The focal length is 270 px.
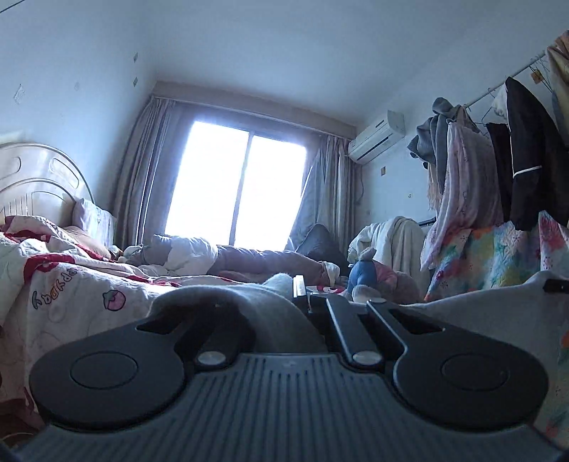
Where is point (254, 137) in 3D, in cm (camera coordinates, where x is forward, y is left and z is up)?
(317.9, 44.4, 101.7)

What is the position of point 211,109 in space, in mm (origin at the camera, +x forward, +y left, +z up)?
(3039, 981, 1378)

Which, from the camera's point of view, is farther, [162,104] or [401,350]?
[162,104]

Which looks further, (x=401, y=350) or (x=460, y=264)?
(x=460, y=264)

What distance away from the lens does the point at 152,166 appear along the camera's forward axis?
2643 mm

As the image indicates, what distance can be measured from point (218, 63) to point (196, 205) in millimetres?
1660

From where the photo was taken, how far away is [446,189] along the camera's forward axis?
1.302 m

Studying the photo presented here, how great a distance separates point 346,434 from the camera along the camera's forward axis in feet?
0.127

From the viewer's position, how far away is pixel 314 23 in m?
2.090

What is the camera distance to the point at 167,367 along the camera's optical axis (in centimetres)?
5.4

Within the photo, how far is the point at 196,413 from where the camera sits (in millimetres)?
42

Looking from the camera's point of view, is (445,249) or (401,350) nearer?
(401,350)

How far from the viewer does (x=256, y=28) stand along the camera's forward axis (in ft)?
7.138

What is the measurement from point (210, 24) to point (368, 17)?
1575 millimetres

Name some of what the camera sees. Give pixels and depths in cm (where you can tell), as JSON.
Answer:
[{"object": "curved cream wooden headboard", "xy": [38, 177]}, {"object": "bright two-pane sliding window", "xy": [236, 185]}, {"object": "pale grey fleecy garment", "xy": [248, 302]}, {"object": "white wall-mounted air conditioner", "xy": [376, 139], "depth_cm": 286.7}]

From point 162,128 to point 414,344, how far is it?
128.82 inches

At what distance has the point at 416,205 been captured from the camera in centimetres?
237.6

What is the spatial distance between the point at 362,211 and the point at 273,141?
139.8 centimetres
